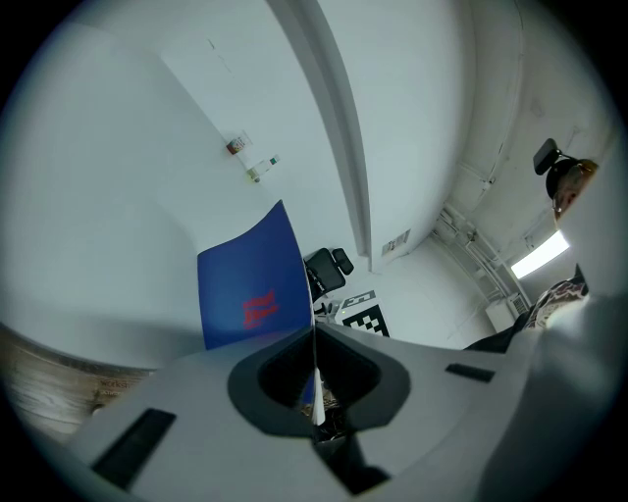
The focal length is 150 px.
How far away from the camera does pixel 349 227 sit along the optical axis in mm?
1698

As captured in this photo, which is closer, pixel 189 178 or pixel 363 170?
pixel 189 178

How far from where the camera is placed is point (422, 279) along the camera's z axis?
251.8cm

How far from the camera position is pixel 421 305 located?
233.3 centimetres

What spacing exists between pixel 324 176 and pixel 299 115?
477 mm

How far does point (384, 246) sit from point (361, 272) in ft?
2.368

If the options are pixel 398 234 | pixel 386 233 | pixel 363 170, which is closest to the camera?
pixel 363 170

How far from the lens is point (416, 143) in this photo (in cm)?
93.8

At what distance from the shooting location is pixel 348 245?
198.0cm

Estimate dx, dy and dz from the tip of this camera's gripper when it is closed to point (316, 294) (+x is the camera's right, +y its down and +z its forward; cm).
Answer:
(1.8, 39.3, 139.9)

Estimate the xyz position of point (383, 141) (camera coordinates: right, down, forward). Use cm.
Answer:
(48.8, -77.9, 85.0)

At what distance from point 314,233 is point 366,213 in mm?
583

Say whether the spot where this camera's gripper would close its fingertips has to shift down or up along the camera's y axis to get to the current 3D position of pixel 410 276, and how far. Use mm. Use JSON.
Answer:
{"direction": "down", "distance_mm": 428}

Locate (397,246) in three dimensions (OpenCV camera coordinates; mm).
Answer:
(1477, -93, 2413)

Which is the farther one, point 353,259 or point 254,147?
point 353,259

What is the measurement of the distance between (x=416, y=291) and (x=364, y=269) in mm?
1138

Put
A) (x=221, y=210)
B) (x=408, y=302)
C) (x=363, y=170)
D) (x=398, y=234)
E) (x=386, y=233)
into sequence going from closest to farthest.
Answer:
(x=221, y=210) → (x=363, y=170) → (x=386, y=233) → (x=398, y=234) → (x=408, y=302)

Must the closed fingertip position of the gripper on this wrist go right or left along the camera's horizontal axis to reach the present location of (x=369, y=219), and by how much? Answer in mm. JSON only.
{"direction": "right", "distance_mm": 572}

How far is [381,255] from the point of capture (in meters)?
2.359

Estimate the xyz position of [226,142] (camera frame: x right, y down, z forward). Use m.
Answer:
(-0.480, -0.600, 0.635)

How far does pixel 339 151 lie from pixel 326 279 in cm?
131.6

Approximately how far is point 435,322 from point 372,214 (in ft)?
7.945

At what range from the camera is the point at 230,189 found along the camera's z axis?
41.9 cm

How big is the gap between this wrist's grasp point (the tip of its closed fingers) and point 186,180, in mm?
347

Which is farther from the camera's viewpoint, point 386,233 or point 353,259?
point 353,259

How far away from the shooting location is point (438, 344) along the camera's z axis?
75.82 inches

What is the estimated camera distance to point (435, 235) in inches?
104.30
